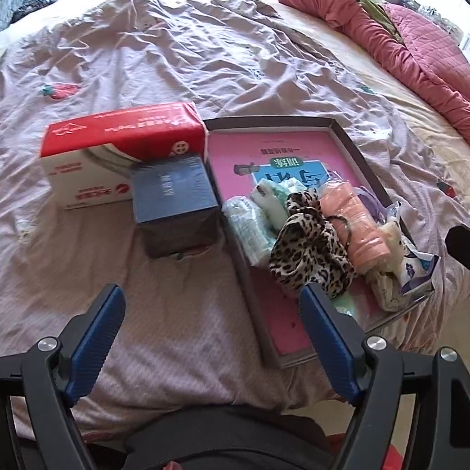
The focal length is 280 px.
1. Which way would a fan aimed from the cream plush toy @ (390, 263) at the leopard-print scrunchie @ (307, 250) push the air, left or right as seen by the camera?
left
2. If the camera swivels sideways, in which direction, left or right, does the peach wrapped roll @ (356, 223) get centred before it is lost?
right
